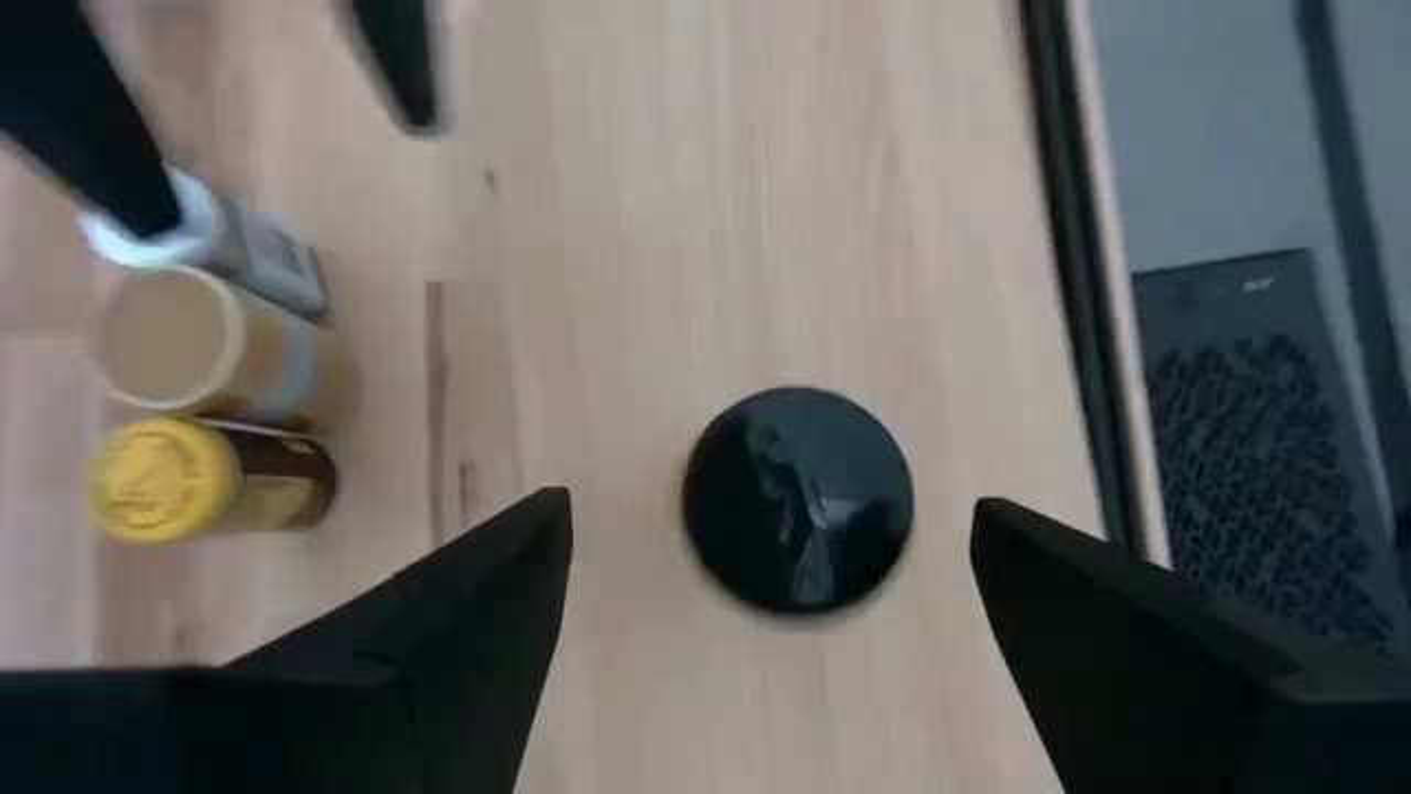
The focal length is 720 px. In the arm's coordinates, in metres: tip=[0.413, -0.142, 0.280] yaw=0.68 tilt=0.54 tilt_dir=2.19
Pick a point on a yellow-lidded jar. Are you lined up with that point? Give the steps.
Yellow-lidded jar: pixel (188, 477)
Spot straight below the gripper: (762, 528)
Offset right in the image ~ -0.204 m
Offset up in the image ~ 0.020 m
Image right, in the arm's axes = (cos(yaw), sin(yaw)) = (cos(0.68), sin(0.68)) = (0.778, 0.629)
Image up, in the arm's axes = (-sin(yaw), cos(yaw)) = (-0.629, 0.778)
Move = offset right * image right + offset up * image up = -0.204 * (0.778, 0.629) + 0.020 * (-0.629, 0.778) = (-0.171, -0.113) m
Goal = tip + move = (0.413, -0.142) + (-0.171, -0.113) = (0.242, -0.255) m
Length of the move = sqrt((-0.171)**2 + (-0.113)**2) = 0.205 m
Lined up (within 0.02 m)? 0.205 >= 0.02, so no
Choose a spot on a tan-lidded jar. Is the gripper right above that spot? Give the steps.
Tan-lidded jar: pixel (199, 351)
Spot straight below the gripper: (762, 528)
Offset right in the image ~ -0.206 m
Offset up in the image ~ 0.069 m
Image right, in the arm's axes = (cos(yaw), sin(yaw)) = (cos(0.68), sin(0.68)) = (0.778, 0.629)
Image up, in the arm's axes = (-sin(yaw), cos(yaw)) = (-0.629, 0.778)
Move = offset right * image right + offset up * image up = -0.206 * (0.778, 0.629) + 0.069 * (-0.629, 0.778) = (-0.204, -0.076) m
Goal = tip + move = (0.413, -0.142) + (-0.204, -0.076) = (0.209, -0.218) m
Length of the move = sqrt((-0.204)**2 + (-0.076)**2) = 0.218 m
Lined up (within 0.02 m)? 0.218 >= 0.02, so no
